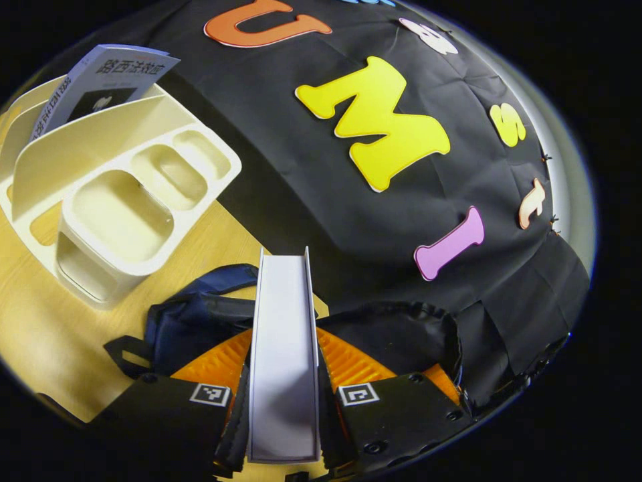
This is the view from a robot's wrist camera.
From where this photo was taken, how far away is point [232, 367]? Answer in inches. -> 3.2
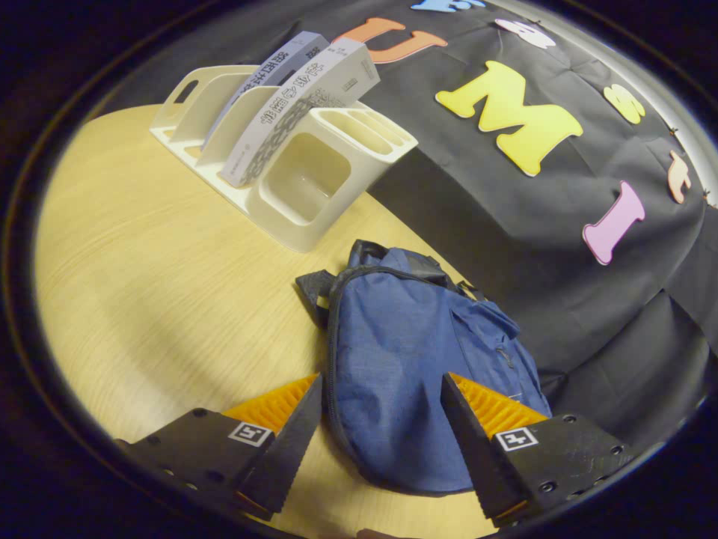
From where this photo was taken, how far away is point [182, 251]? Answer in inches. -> 7.1
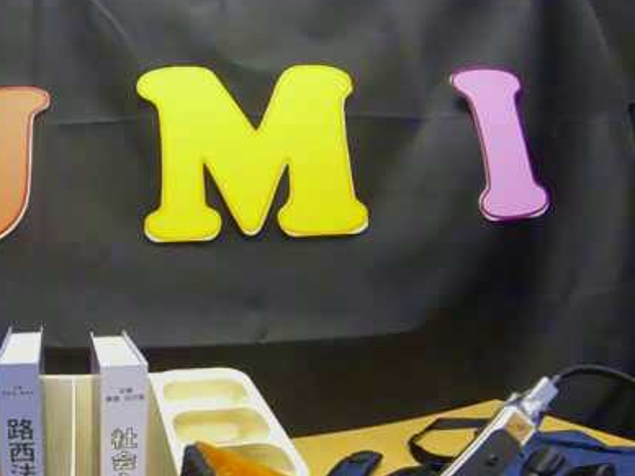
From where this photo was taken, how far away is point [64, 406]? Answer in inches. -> 17.0
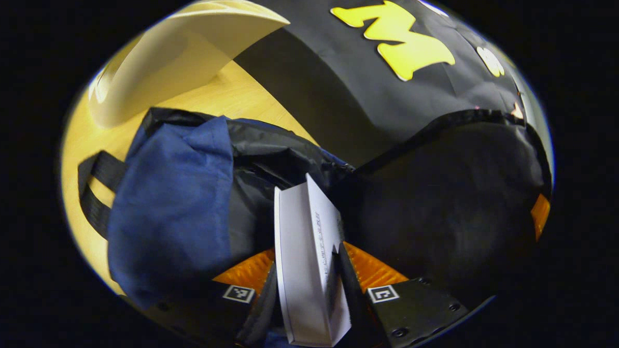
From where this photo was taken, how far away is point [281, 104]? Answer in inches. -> 16.8
